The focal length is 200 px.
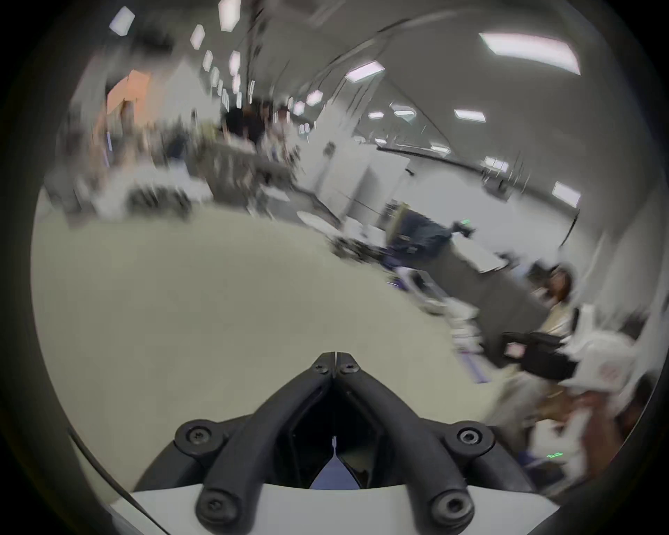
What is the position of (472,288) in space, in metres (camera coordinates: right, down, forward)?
(0.724, 0.110, 0.877)

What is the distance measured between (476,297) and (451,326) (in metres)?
0.32

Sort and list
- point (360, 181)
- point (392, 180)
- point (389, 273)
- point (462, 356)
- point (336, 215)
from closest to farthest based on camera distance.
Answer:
point (462, 356), point (389, 273), point (392, 180), point (360, 181), point (336, 215)

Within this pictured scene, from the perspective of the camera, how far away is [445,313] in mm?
774

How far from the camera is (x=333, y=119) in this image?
198.71 inches

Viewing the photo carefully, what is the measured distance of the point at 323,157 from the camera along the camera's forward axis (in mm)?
5553

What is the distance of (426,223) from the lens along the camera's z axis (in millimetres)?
1166

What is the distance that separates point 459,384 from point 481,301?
610mm

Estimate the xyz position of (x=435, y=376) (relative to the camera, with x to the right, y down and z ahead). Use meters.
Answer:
(0.258, 0.279, 0.416)

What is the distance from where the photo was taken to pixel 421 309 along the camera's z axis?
75.1 cm

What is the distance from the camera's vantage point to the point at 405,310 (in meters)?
0.69

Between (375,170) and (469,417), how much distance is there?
4.36m

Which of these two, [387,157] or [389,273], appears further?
[387,157]

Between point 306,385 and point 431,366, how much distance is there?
50.8cm

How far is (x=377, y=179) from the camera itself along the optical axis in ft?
12.50

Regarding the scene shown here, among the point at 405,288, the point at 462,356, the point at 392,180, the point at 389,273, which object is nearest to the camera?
the point at 462,356

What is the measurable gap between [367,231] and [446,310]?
0.58 metres

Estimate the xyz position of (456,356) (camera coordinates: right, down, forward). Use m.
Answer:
(0.387, 0.285, 0.513)

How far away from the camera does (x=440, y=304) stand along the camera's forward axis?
776mm

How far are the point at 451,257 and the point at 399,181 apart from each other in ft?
9.45

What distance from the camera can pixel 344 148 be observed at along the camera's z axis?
5546 mm

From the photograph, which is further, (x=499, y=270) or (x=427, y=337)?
(x=499, y=270)
